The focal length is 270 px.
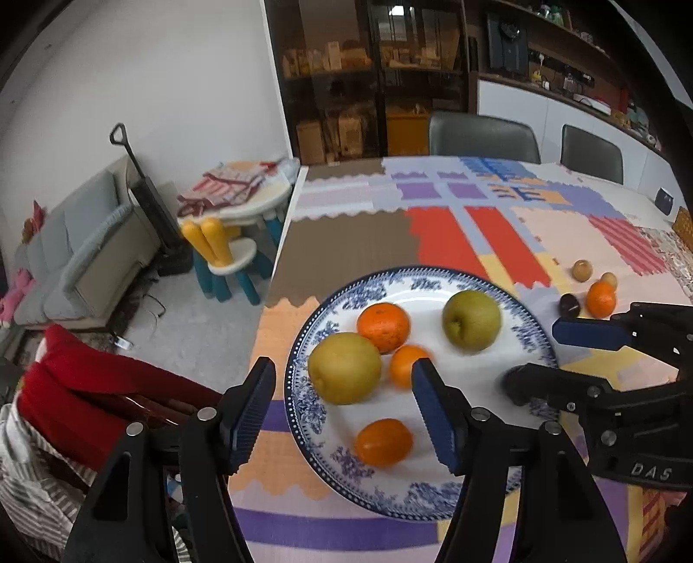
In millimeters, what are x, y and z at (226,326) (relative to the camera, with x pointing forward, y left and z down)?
(1196, 564, 153)

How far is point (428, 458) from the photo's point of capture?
0.462 ft

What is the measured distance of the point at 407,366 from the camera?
16.7 cm

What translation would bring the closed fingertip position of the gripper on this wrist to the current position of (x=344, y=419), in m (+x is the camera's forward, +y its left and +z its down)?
(0.037, -0.001, 0.050)

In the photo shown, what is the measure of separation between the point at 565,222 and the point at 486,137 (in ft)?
1.21

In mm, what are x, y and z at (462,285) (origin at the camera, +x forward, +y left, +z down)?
(233, -112, -8)

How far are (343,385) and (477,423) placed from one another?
9.5cm

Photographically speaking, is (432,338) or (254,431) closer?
(254,431)

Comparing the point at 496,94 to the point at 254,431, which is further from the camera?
the point at 496,94

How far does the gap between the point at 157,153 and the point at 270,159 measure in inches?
30.97

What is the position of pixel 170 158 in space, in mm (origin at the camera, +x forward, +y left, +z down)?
(1249, 1086, -855)

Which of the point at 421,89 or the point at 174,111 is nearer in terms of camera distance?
the point at 421,89

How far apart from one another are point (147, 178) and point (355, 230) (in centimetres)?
161.9

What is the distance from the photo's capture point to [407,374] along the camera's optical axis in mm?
166

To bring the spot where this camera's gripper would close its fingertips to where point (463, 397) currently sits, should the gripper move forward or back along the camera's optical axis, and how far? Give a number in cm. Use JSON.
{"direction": "back", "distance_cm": 4.8}

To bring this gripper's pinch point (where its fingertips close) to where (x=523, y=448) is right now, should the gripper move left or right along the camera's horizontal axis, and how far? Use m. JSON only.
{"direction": "right", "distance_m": 0.056}

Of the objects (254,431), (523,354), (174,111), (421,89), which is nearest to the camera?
(254,431)

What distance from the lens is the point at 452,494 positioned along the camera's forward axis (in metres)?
0.12

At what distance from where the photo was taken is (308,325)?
218 mm

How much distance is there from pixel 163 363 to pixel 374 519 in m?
1.33

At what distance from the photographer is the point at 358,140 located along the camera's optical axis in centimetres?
111.8

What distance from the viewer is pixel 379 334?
7.24 inches

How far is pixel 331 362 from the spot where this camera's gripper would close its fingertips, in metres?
0.03

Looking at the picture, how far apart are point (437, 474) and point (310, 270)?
23.0 cm

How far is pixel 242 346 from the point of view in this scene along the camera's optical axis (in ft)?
3.65

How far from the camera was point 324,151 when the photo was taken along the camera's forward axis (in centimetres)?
114.7

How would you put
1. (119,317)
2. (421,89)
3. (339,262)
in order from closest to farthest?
(339,262), (421,89), (119,317)
